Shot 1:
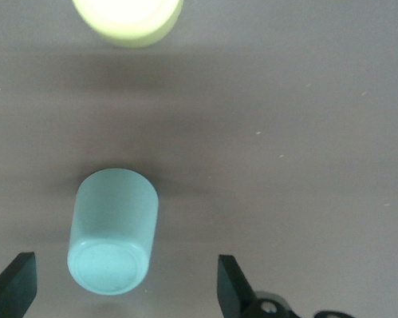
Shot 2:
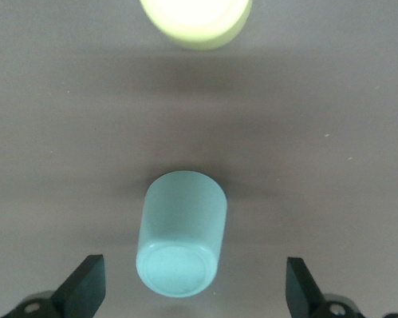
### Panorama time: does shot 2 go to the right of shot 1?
No.

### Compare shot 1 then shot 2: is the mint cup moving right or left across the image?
Right.

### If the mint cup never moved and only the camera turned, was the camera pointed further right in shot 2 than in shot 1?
No.

